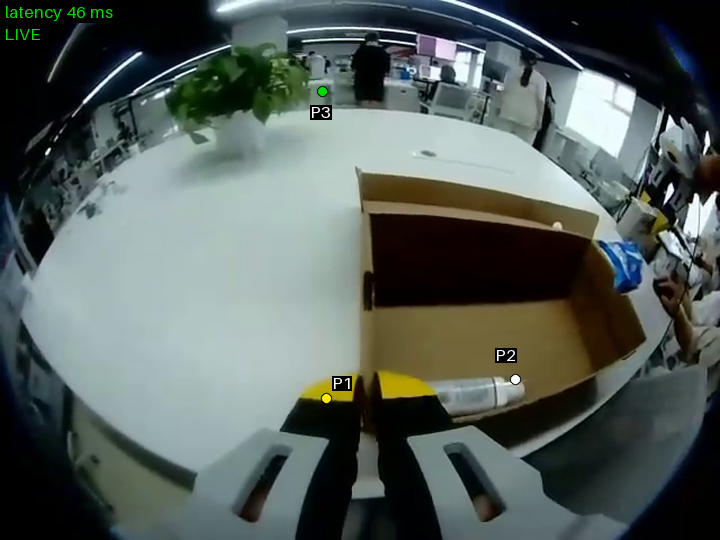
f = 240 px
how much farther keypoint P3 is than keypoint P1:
222 centimetres
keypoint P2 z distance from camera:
18 centimetres
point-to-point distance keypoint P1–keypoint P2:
19 centimetres
